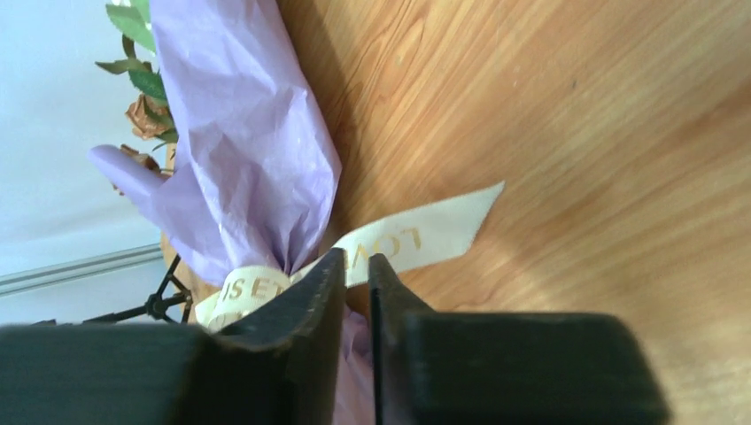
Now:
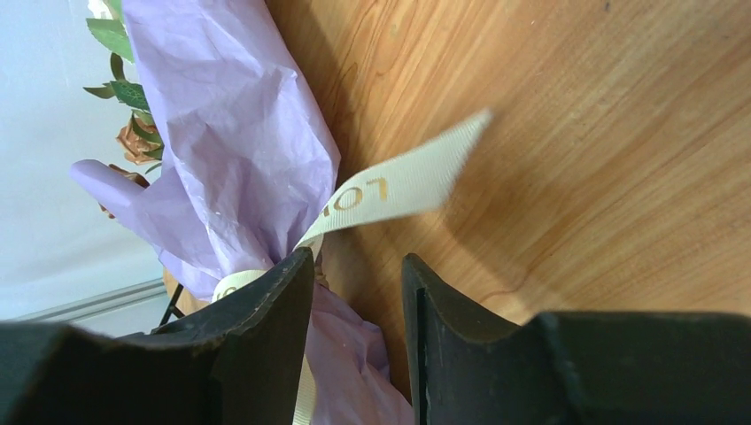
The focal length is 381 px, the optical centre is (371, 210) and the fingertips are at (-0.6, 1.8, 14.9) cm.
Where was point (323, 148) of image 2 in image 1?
[326, 161]
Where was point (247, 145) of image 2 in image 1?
[258, 153]
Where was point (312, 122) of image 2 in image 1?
[318, 137]
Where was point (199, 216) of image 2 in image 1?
[213, 215]
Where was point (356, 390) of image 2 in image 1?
[343, 375]
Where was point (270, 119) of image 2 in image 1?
[280, 130]
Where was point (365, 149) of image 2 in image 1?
[364, 161]
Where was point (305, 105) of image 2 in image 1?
[312, 122]
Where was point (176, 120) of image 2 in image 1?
[197, 129]
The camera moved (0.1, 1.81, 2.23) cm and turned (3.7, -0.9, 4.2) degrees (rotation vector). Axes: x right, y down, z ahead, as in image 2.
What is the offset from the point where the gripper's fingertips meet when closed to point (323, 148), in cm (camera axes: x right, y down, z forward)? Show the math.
Match in image 1: (326, 161)
Lens distortion: small
Corrected for the turn = (326, 161) rotated by (-3.7, 0.9, -4.2) degrees = (330, 189)
Disparity in y = 189 − 148 = 41 px
Pixels from centre = 189 − 210 = -21 px
Depth = (focal length × move down − pixels from centre × move ahead) / disparity = (381 × 1.81 − (-21) × 2.23) / 41 = (689.61 − (-46.83)) / 41 = 736.44 / 41 = 18.0 cm
Right of the camera = (x − centre x) × depth / focal length = (323 − 371) × 18.0 / 381 = -2.3 cm
Down from the camera = (y − centre y) × depth / focal length = (148 − 210) × 18.0 / 381 = -2.9 cm
From the fingertips = (right, down, depth) − fingertips = (-2.3, -2.9, 18.0) − (-0.6, 1.8, 14.9) = (-1.7, -4.7, 3.1) cm
If I closed now, would that point be between the fingertips? no
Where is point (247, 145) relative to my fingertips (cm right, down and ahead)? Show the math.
Match in image 1: (258, 153)
Lens distortion: small
Corrected for the turn = (258, 153) rotated by (-3.7, 0.9, -4.2) degrees = (262, 186)
Disparity in y = 186 − 145 = 41 px
Pixels from centre = 186 − 210 = -24 px
Depth = (focal length × move down − pixels from centre × move ahead) / disparity = (381 × 1.81 − (-24) × 2.23) / 41 = (689.61 − (-53.52)) / 41 = 743.13 / 41 = 18.1 cm
Right of the camera = (x − centre x) × depth / focal length = (247 − 371) × 18.1 / 381 = -5.9 cm
Down from the camera = (y − centre y) × depth / focal length = (145 − 210) × 18.1 / 381 = -3.1 cm
From the fingertips = (right, down, depth) − fingertips = (-5.9, -3.1, 18.1) − (-0.6, 1.8, 14.9) = (-5.3, -4.9, 3.2) cm
If I closed now, would that point be between the fingertips? no
